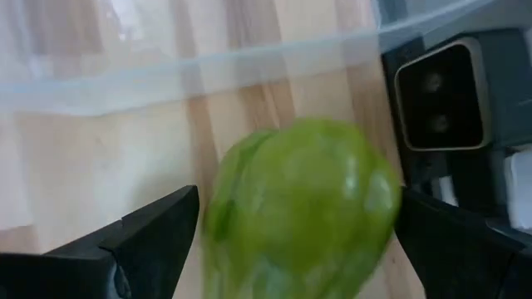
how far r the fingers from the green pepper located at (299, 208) 25 mm
